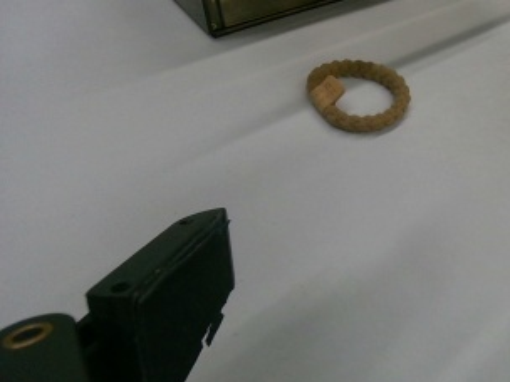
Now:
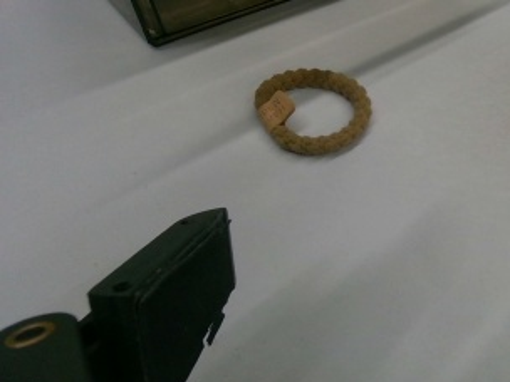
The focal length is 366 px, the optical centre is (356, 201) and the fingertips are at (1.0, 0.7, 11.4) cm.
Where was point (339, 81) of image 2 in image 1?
[381, 71]
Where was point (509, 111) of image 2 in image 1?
out of view
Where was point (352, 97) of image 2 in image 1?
[392, 85]
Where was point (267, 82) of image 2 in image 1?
[317, 69]
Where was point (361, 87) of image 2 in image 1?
[400, 77]
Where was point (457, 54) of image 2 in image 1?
[483, 54]
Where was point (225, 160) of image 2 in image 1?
[281, 133]
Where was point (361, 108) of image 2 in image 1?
[401, 94]
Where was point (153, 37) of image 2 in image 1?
[214, 29]
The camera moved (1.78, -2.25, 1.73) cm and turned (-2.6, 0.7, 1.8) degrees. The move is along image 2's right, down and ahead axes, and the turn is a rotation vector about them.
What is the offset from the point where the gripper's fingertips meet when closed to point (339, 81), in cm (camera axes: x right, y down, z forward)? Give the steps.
Same point in image 1: (381, 71)
Lens distortion: small
Corrected for the turn = (381, 71) rotated by (2.6, -0.7, -1.8) degrees = (372, 51)
Parallax in x = 372 - 339 = 33 px
Pixels from centre = 372 - 356 = 16 px
Depth = (focal length · move right - pixels from centre · move ahead) / parallax = (366 · 1.78 - 16 · 1.73) / 33 = (651.48 - 27.68) / 33 = 623.8 / 33 = 18.9 cm
Right of the camera = (x - centre x) · depth / focal length = (339 - 356) · 18.9 / 366 = -0.9 cm
Down from the camera = (y - centre y) · depth / focal length = (81 - 201) · 18.9 / 366 = -6.2 cm
From the fingertips = (right, down, depth) - fingertips = (-0.9, -6.2, 18.9) - (1.0, 0.7, 11.4) = (-1.9, -6.9, 7.5) cm
Would closing now pinch that exact spot? no
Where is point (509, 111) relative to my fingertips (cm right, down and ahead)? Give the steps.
Same point in image 1: out of view, so can't triangulate
Depth ≈ 19.9 cm
Right of the camera = (x - centre x) · depth / focal length = (509 - 356) · 19.9 / 366 = 8.3 cm
Down from the camera = (y - centre y) · depth / focal length = (111 - 201) · 19.9 / 366 = -4.9 cm
From the fingertips = (right, down, depth) - fingertips = (8.3, -4.9, 19.9) - (1.0, 0.7, 11.4) = (7.3, -5.6, 8.5) cm
Would closing now pinch that exact spot? no
